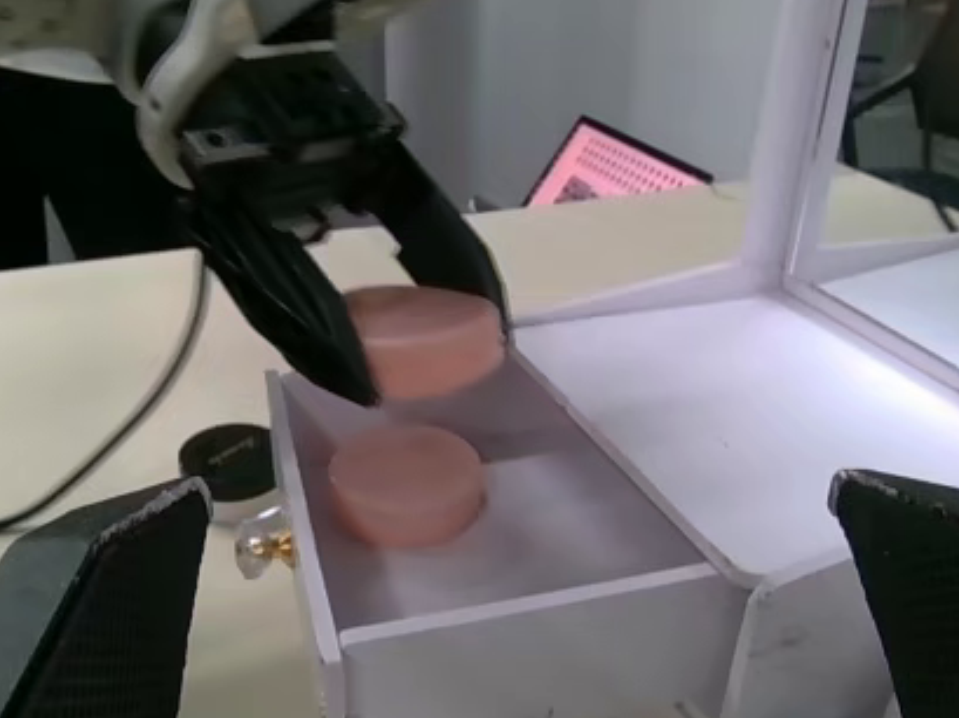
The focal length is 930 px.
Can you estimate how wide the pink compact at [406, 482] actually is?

Roughly 1.9 inches

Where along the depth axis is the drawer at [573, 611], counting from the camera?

Roughly 8.5 inches

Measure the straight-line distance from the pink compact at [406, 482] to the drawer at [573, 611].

Roughly 3.7 inches

